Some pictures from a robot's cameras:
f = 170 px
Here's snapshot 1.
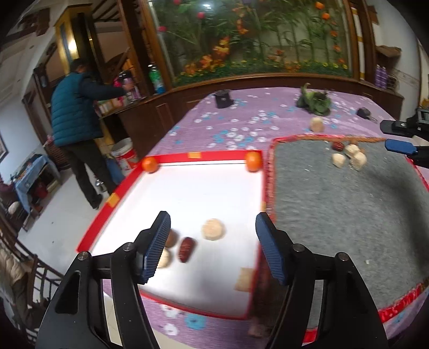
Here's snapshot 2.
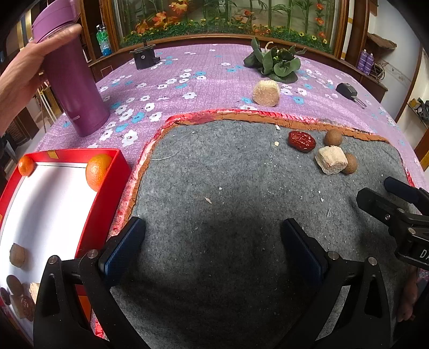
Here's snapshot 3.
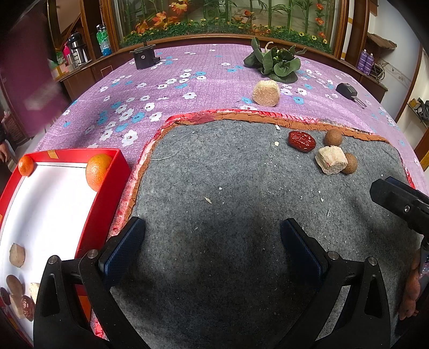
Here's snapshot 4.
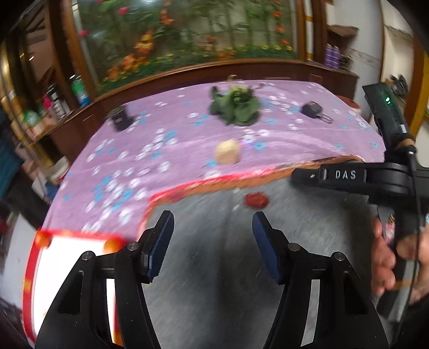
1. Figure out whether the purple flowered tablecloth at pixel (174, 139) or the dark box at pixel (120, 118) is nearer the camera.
The purple flowered tablecloth
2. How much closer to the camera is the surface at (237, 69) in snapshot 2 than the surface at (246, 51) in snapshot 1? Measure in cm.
79.3 centimeters
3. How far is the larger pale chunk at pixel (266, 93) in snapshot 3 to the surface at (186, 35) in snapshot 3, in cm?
114.1 centimeters
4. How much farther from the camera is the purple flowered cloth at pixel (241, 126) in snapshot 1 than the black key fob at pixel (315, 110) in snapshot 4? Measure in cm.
10.6 centimeters
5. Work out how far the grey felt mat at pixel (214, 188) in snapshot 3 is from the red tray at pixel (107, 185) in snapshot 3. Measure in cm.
8.5 centimeters
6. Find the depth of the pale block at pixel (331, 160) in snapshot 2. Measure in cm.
11.9 centimeters
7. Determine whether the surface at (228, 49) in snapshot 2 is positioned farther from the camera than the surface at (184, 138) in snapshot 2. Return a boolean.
True
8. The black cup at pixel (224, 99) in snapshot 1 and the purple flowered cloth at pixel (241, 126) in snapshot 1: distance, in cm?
19.5 centimeters
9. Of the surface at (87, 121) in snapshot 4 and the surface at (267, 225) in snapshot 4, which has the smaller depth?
The surface at (267, 225) in snapshot 4
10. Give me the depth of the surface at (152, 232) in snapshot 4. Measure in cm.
9.0 centimeters
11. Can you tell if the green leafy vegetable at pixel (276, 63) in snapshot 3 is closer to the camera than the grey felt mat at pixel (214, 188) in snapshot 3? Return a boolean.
False
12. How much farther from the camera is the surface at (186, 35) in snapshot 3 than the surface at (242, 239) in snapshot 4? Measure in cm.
68.1 centimeters
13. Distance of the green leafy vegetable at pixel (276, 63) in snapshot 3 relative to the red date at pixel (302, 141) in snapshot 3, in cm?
24.6 centimeters
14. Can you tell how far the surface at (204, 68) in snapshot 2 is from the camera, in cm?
30.9 centimeters
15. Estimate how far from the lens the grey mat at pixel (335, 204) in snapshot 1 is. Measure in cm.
18.8 centimeters
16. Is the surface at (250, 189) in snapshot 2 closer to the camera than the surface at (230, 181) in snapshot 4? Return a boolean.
True
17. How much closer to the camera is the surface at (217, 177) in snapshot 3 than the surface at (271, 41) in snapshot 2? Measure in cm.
70.0 centimeters
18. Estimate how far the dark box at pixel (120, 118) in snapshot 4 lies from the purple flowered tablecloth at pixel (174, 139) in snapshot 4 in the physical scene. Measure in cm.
21.4 centimeters
